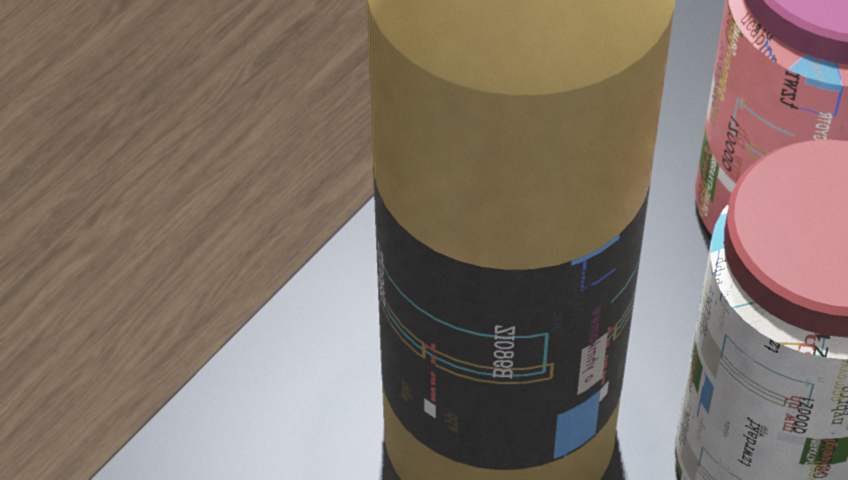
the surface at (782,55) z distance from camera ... 67.3 centimetres
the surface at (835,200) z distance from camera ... 60.1 centimetres
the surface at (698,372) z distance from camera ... 64.9 centimetres
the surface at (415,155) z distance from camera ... 54.9 centimetres
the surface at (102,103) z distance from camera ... 199.8 centimetres
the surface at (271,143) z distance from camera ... 196.2 centimetres
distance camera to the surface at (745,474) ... 65.4 centimetres
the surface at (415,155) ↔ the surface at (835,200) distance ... 14.3 centimetres
